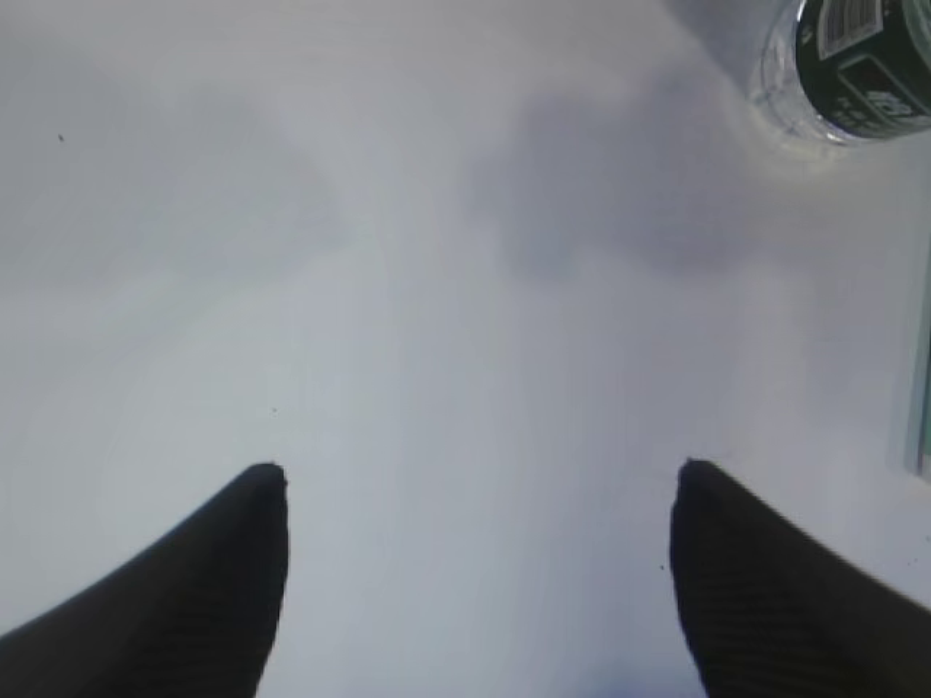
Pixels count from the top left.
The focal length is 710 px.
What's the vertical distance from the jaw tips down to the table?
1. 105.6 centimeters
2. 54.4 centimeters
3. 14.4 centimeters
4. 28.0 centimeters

3. 14.4 centimeters

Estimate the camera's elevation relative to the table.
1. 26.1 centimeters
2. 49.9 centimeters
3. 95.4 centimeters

1. 26.1 centimeters

